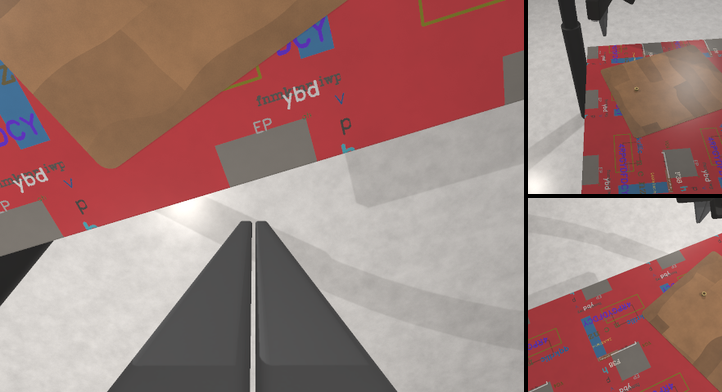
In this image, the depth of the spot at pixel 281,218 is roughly one hundred twelve centimetres.
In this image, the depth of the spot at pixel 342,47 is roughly thirty-five centimetres.
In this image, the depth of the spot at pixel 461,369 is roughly one hundred forty-one centimetres.
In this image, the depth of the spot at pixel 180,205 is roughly one hundred nine centimetres.
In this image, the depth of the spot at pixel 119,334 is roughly one hundred twenty-eight centimetres.
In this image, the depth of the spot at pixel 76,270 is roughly one hundred seventeen centimetres.
